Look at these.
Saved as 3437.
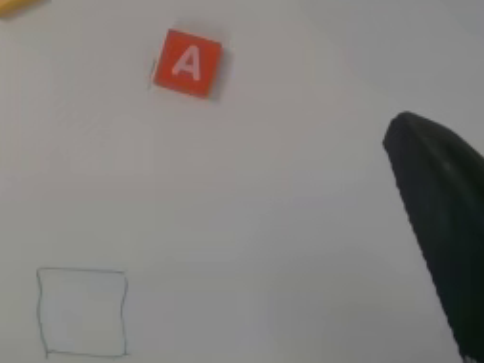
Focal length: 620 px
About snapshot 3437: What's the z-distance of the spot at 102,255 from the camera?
0.341 m

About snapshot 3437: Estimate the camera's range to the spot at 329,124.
0.359 m

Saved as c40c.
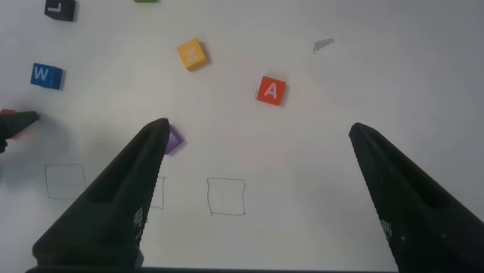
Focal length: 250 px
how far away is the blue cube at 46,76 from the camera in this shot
0.327 m

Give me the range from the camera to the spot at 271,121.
0.322 m

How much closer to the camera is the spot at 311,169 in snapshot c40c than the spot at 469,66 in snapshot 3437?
0.050 m

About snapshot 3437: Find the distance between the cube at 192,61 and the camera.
0.333 m

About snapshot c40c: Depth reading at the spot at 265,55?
0.322 m

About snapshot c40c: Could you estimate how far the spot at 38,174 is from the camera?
0.345 m

